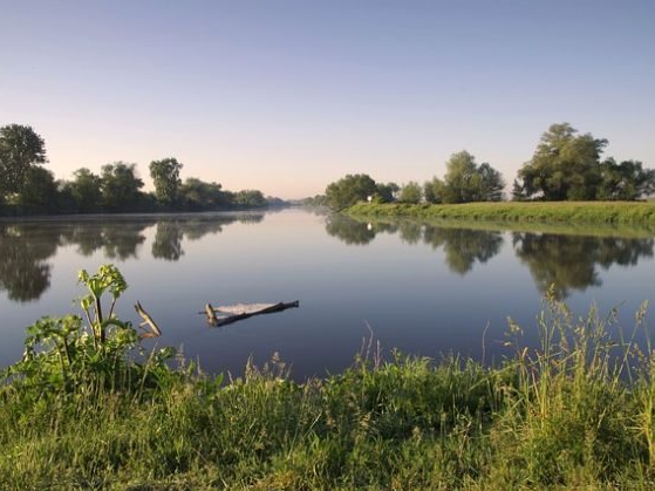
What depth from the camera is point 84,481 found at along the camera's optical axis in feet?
11.1

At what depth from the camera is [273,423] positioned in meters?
4.18

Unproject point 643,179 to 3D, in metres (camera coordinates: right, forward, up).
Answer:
(53.59, 74.38, 11.11)

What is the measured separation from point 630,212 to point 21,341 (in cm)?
6397

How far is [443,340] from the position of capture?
34.4 feet

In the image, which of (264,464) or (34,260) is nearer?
(264,464)

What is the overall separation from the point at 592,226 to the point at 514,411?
52669 mm

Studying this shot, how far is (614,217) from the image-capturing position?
5618 centimetres

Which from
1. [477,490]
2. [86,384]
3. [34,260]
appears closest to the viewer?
[477,490]

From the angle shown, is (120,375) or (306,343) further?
(306,343)

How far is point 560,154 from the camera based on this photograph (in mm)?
75534

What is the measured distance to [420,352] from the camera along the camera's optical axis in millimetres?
9564

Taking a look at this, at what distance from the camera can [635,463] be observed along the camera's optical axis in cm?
352

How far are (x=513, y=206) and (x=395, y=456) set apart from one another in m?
74.5

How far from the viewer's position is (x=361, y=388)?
523cm

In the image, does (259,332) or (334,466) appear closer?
(334,466)

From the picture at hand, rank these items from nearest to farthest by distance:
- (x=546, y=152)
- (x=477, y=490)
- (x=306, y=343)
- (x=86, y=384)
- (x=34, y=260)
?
(x=477, y=490)
(x=86, y=384)
(x=306, y=343)
(x=34, y=260)
(x=546, y=152)

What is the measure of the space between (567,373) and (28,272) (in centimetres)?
2281

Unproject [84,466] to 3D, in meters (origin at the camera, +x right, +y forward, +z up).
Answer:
(-2.09, 3.65, -1.91)

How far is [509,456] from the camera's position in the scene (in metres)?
3.73

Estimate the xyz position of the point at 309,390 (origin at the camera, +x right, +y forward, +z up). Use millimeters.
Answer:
(-224, 5402, -1828)

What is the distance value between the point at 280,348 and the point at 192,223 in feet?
212

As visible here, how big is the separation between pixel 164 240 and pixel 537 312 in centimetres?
3235
